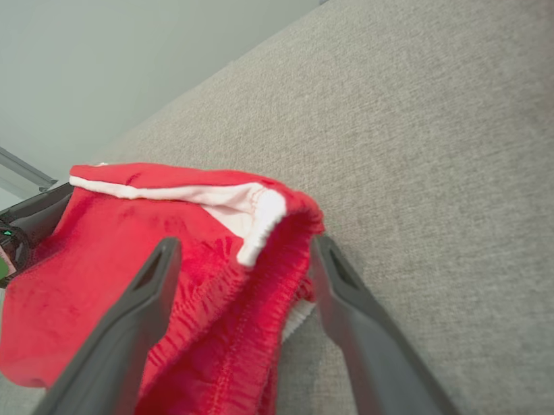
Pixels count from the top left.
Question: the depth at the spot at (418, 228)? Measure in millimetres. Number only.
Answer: 128

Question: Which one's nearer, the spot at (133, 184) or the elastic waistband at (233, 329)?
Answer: elastic waistband at (233, 329)

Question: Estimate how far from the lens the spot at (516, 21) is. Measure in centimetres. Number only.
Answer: 15.7

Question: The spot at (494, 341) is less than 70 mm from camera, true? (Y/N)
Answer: N

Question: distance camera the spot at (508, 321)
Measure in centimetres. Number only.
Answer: 10.1

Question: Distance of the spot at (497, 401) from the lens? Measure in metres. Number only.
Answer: 0.094

